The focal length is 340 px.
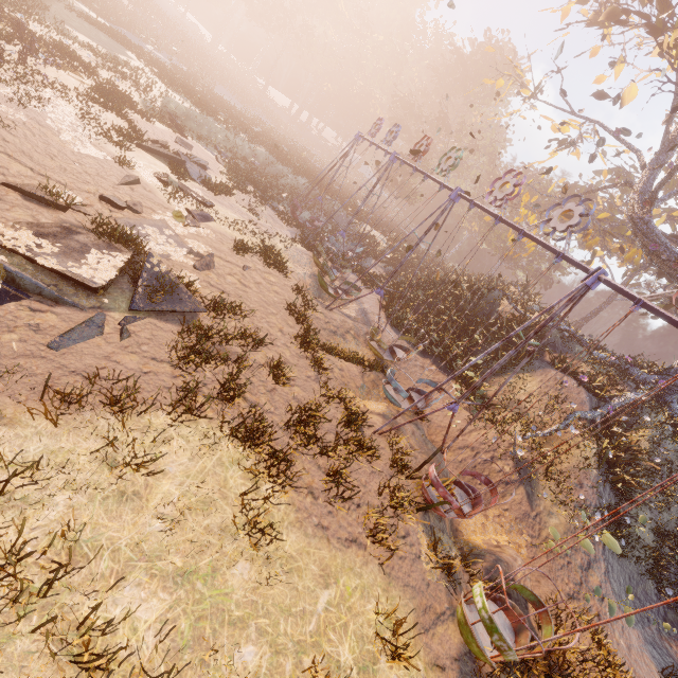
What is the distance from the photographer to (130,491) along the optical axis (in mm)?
4594

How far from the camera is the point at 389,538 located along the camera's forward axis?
6.57m

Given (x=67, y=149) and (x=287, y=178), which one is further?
(x=287, y=178)

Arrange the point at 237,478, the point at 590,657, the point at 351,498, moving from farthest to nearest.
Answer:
the point at 590,657 → the point at 351,498 → the point at 237,478

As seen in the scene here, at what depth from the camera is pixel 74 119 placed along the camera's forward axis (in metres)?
12.0

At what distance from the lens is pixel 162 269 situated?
8086mm

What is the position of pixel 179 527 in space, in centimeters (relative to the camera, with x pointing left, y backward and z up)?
(217, -462, -256)

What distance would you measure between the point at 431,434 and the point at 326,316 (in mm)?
5865

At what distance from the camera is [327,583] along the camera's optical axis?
5.26 m

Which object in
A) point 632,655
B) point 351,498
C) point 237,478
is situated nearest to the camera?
point 237,478

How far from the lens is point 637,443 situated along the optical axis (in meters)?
14.1

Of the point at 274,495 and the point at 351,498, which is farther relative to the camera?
the point at 351,498

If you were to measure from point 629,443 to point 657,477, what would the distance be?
1.79 metres

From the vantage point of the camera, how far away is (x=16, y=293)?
5.75 meters

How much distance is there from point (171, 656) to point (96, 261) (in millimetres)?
7056

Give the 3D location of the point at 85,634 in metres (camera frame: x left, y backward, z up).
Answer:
(2.40, -3.21, -2.80)

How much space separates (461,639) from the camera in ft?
20.6

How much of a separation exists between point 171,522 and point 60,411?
7.40ft

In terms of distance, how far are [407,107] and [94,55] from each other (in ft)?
142

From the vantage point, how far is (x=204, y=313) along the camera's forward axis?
28.0ft

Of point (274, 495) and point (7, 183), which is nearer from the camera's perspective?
point (274, 495)

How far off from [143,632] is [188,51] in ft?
191

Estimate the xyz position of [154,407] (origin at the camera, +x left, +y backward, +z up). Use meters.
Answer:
(3.13, -5.73, -1.16)
